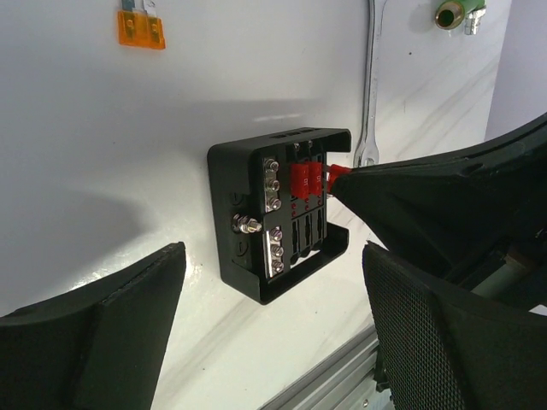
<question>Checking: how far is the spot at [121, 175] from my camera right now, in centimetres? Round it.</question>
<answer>I'd say 15cm.</answer>
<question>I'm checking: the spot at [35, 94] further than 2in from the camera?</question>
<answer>Yes.</answer>
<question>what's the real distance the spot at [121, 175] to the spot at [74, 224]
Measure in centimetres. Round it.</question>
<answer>That's roughly 3cm.</answer>
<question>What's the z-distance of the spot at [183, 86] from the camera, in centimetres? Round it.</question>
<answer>Estimated at 16cm.</answer>
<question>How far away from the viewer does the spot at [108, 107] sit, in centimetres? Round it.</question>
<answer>Its depth is about 14cm.</answer>
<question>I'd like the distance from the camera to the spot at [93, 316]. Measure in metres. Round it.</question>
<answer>Roughly 0.08m from the viewpoint.</answer>
